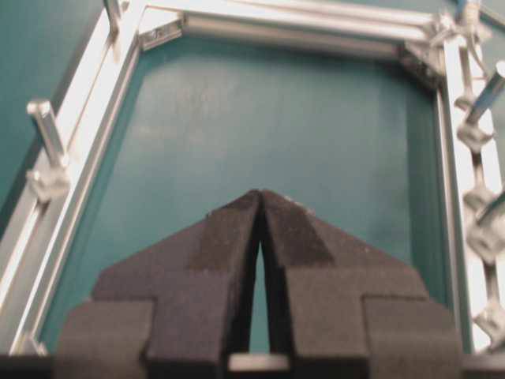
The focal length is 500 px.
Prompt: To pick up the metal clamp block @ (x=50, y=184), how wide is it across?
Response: Around 1 inch across.

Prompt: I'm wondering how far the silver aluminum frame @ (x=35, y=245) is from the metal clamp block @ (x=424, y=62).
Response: Straight line: 12 inches.

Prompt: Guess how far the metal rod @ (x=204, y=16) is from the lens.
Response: Depth: 17 inches.

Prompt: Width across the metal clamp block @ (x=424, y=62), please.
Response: About 1 inch.

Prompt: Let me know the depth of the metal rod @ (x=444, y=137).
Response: Somewhere near 15 inches.

